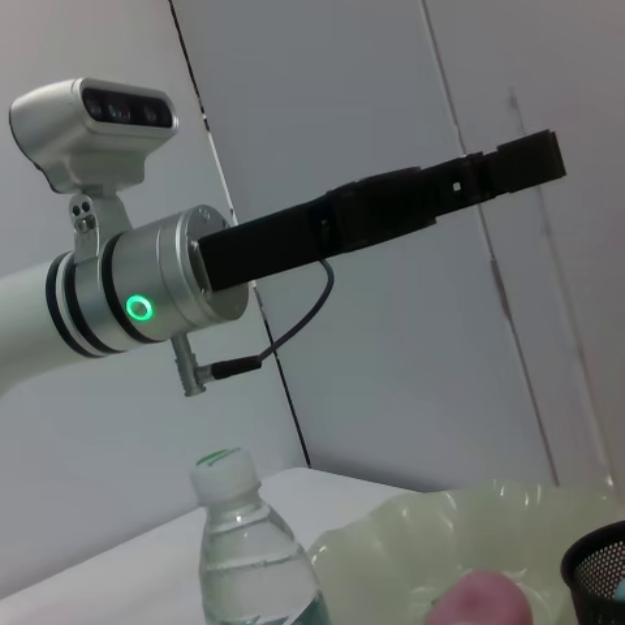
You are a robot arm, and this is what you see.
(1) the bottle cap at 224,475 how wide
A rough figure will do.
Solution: 3cm
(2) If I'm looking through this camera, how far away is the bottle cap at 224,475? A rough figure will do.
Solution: 38cm
